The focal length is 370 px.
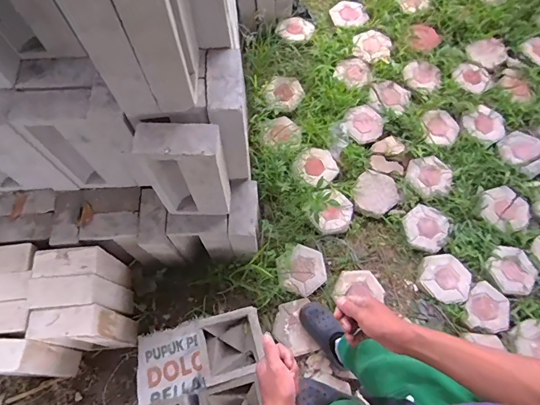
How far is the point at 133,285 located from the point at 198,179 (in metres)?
0.762

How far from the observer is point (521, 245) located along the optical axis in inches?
61.94

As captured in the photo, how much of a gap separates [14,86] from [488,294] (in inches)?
69.42

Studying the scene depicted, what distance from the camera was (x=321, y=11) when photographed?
2.005 meters

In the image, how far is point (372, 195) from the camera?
5.542 feet

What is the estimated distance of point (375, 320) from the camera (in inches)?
22.56

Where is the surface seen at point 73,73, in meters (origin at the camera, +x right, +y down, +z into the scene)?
(-0.521, -0.344, 0.972)

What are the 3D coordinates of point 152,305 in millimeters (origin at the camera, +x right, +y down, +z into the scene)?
(-479, 419, 1488)

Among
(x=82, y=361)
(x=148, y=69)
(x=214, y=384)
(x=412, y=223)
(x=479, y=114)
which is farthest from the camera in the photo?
(x=479, y=114)

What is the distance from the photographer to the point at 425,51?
6.105 ft

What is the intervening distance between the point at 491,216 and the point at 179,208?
4.376 ft

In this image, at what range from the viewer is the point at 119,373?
4.627 feet

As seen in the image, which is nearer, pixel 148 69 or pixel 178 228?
pixel 148 69

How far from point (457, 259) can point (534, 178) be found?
57.0 cm

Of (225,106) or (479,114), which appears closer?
(225,106)

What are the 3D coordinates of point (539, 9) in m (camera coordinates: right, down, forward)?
(1.393, -0.998, 1.891)

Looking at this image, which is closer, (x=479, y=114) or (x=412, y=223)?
(x=412, y=223)

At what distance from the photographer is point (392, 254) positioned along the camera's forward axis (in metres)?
1.575

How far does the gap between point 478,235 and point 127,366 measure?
61.07 inches

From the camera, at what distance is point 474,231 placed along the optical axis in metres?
1.598

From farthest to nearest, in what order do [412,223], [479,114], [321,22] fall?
[321,22] > [479,114] > [412,223]

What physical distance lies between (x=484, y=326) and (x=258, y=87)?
54.25 inches

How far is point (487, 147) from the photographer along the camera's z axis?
172.8 centimetres
